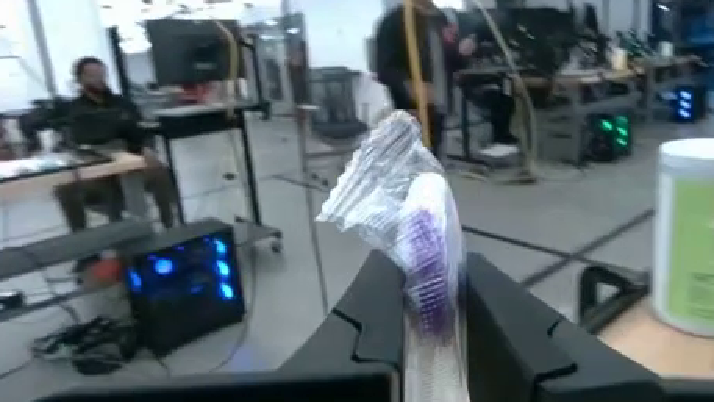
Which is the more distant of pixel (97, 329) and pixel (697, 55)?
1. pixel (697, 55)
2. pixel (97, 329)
1. pixel (697, 55)

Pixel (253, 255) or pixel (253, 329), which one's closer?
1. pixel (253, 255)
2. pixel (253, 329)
2. pixel (253, 329)

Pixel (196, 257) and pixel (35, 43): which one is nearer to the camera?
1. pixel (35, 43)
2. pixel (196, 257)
2. pixel (196, 257)

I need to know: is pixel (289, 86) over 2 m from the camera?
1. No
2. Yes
2. Yes

